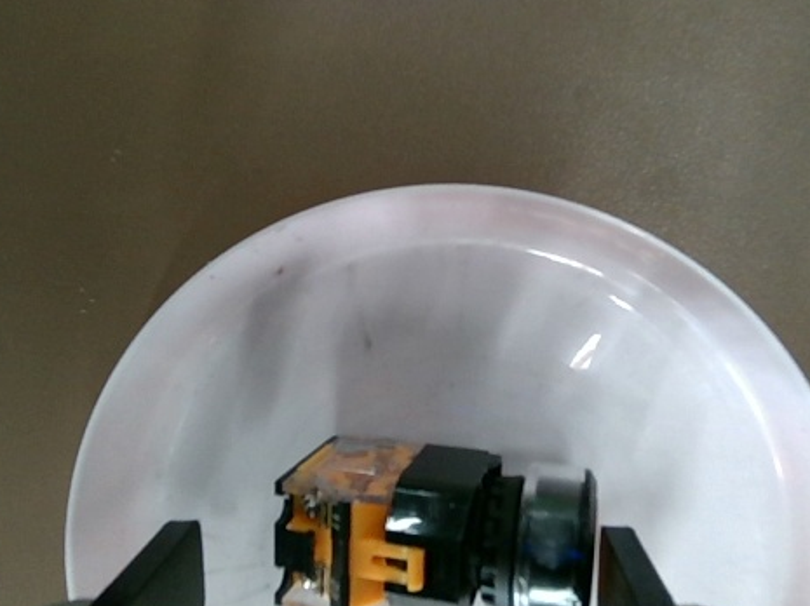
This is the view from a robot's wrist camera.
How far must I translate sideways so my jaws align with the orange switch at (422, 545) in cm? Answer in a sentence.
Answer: The off-center distance of the orange switch at (422, 545) from the gripper centerline is 0.5 centimeters right.
